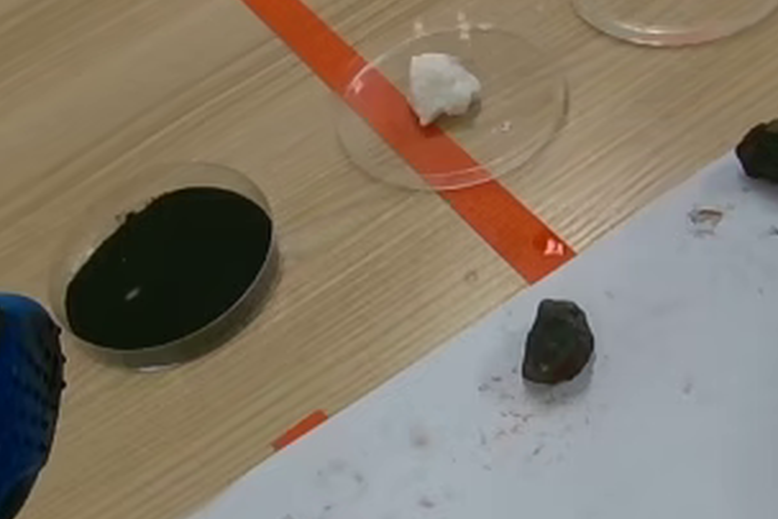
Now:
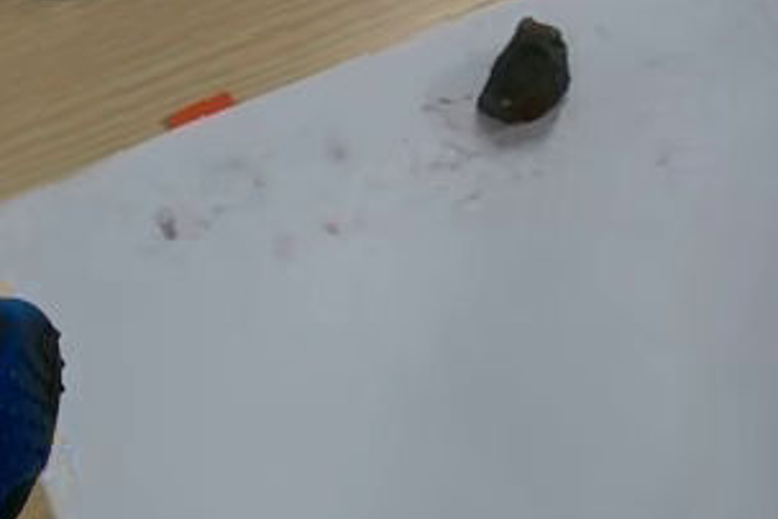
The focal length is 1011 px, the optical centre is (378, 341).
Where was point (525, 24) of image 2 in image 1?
[545, 303]
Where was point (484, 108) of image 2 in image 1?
[529, 376]
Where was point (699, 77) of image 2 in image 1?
[701, 312]
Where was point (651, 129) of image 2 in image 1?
[672, 362]
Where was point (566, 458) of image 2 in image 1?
out of view
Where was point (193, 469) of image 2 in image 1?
out of view
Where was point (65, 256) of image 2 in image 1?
out of view
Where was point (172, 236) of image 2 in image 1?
out of view
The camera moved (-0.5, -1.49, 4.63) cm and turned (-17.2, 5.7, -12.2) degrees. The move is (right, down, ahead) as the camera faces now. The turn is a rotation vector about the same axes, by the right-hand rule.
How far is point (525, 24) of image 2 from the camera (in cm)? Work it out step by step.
Match in image 1: (545, 303)
Lens distortion: small
Corrected for the turn = (545, 303) rotated by (17.2, -5.7, 12.2) degrees = (487, 19)
Shift in x = 487 - 525 = -38 px
Pixels from centre = 487 - 378 = 109 px
Depth = (focal length · move right - pixels from centre · move ahead) / shift = (1011 · (-0.5) - 109 · 4.63) / (-38) = (-505.5 - 504.67) / (-38) = -1010.17 / (-38) = 26.6 cm
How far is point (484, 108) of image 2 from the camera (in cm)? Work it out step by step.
Match in image 1: (529, 376)
Lens distortion: small
Corrected for the turn = (529, 376) rotated by (17.2, -5.7, 12.2) degrees = (452, 91)
Shift in x = 452 - 484 = -32 px
Pixels from centre = 452 - 378 = 74 px
Depth = (focal length · move right - pixels from centre · move ahead) / shift = (1011 · (-0.5) - 74 · 4.63) / (-32) = (-505.5 - 342.62) / (-32) = -848.12 / (-32) = 26.5 cm
